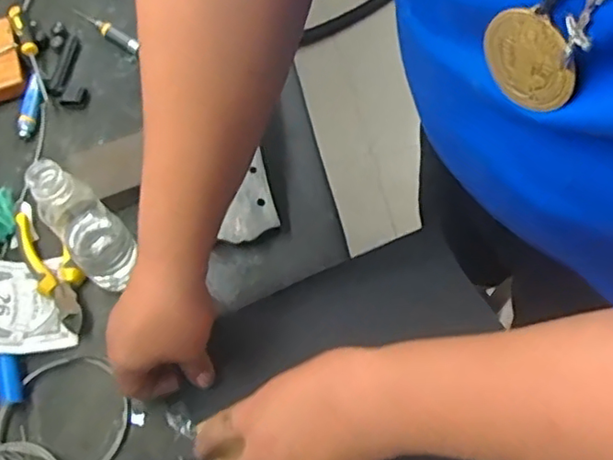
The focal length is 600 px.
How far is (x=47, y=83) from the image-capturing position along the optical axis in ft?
2.361

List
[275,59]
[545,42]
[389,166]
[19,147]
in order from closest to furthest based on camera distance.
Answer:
[545,42] < [275,59] < [19,147] < [389,166]

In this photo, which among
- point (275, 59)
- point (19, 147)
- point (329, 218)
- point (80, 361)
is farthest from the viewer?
point (19, 147)

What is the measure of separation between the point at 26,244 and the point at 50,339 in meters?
0.110

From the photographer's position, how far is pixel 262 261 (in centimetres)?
59.5

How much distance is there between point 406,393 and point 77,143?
0.497 meters

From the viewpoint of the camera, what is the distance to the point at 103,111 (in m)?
0.713

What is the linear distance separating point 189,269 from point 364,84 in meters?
1.164

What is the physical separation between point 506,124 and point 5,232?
0.517 meters

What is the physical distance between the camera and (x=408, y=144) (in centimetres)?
153.7

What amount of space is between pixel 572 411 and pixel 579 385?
0.51 inches

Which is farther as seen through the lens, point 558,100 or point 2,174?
point 2,174

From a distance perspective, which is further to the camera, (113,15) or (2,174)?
(113,15)

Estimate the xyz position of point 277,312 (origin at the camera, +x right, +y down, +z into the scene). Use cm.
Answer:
(-2.6, 7.4, 53.6)

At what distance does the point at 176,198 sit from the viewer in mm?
400

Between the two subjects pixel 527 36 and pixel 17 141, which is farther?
pixel 17 141

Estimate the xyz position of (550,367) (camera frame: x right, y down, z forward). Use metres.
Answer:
(0.120, 0.068, 0.294)

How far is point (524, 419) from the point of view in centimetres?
28.9

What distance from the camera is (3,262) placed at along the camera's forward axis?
1.940 ft

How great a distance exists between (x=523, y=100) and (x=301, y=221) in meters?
0.370

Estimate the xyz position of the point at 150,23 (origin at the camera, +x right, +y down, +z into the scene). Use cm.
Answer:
(-9.6, -12.7, 36.7)

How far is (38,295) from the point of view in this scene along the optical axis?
0.581m

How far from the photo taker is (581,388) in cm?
28.0
